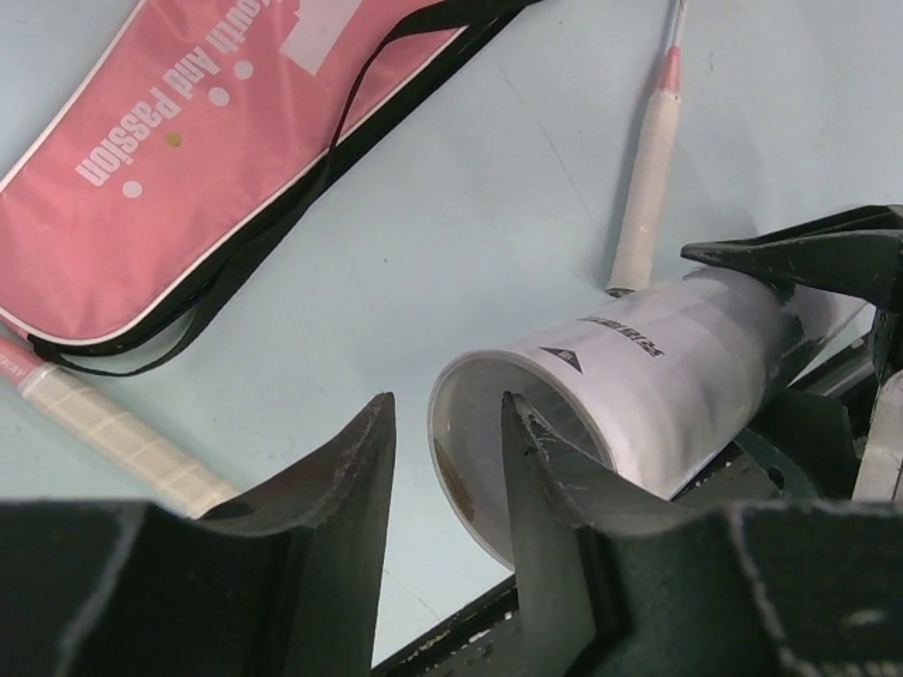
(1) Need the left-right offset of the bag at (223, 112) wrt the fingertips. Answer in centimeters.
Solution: 14.1 centimeters left
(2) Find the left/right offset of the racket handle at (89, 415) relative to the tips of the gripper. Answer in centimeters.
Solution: 20.1 centimeters left
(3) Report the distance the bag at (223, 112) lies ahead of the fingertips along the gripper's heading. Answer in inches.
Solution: 9.6 inches
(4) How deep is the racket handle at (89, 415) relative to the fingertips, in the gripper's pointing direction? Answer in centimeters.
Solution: 8.1 centimeters
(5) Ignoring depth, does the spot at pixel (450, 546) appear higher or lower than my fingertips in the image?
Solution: lower
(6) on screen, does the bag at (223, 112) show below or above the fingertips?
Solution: above
